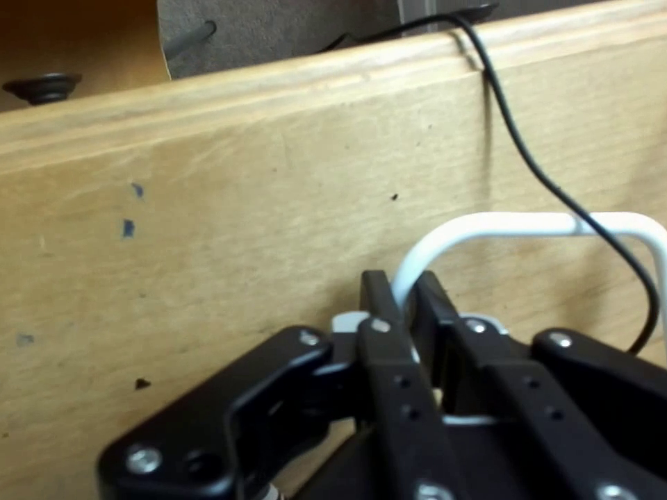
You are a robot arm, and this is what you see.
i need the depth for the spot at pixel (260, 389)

101 mm

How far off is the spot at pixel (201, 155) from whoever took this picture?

148 mm

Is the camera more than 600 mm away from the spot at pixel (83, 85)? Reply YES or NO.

NO

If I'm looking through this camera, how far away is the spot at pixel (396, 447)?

79 mm

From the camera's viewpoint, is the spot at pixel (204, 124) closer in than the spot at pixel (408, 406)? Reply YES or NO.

NO

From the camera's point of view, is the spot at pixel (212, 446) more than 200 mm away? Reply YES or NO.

NO

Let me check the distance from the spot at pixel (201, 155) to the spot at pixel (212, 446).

89 mm

